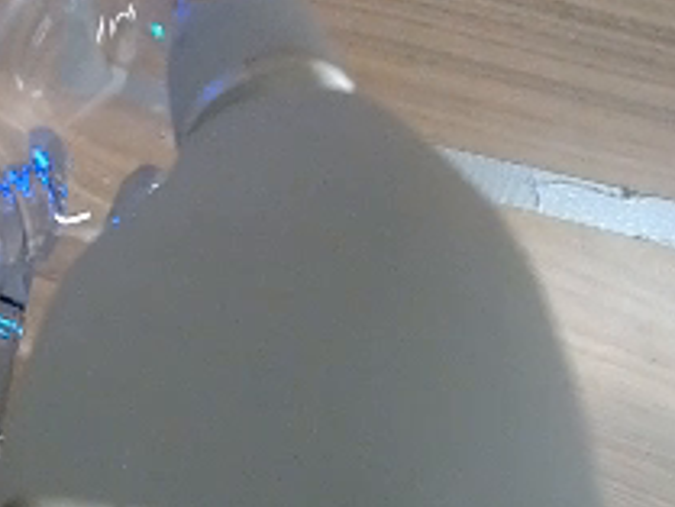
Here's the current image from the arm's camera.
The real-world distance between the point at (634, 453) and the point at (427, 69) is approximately 20.5 cm.
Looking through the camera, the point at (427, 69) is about 29.5 cm away.
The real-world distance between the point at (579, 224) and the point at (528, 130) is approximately 4.4 cm.
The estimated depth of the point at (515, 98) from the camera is 29.7 cm.
